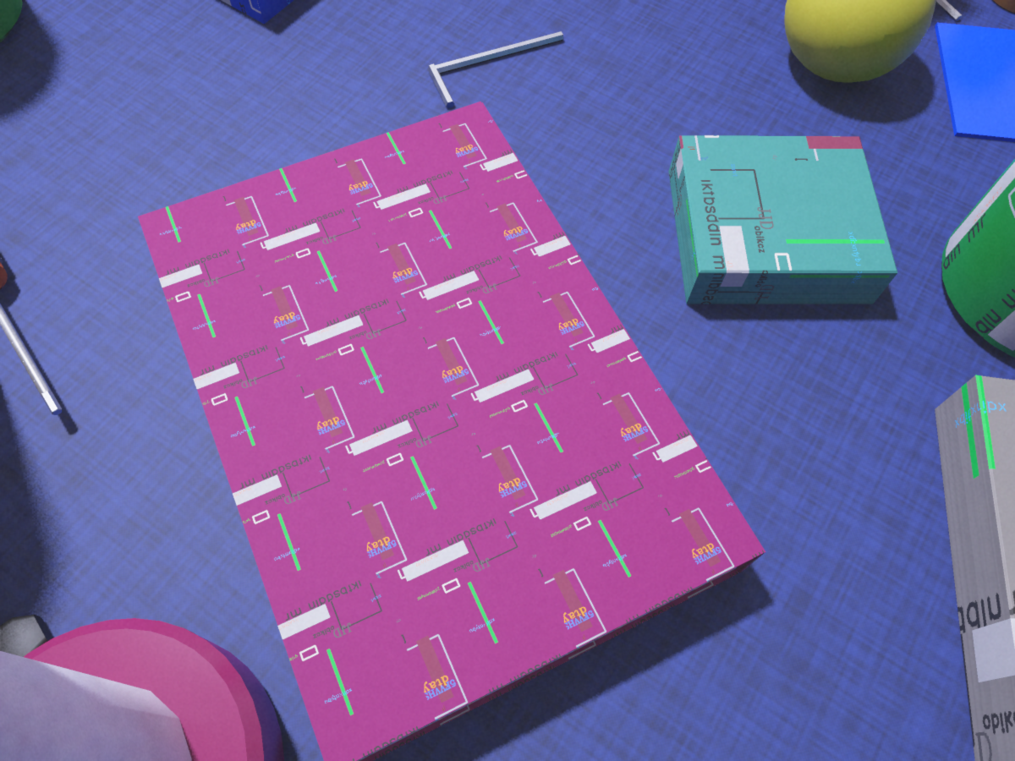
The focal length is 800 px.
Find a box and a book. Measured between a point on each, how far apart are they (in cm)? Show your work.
Box: at (778, 221), depth ≈ 34.7 cm
Book: at (432, 428), depth ≈ 29.5 cm
Difference across the image ≈ 17.0 cm
Depth difference = 34.7 - 29.5 = 5.2 cm
Total distance = √(difference across the image² + depth difference²) = √(17.0² + 5.2²) = 17.8 cm
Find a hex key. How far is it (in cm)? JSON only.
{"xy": [485, 57], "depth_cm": 42.0}
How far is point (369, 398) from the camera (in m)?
0.300
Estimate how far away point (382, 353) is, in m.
0.309
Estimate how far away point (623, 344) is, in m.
0.313
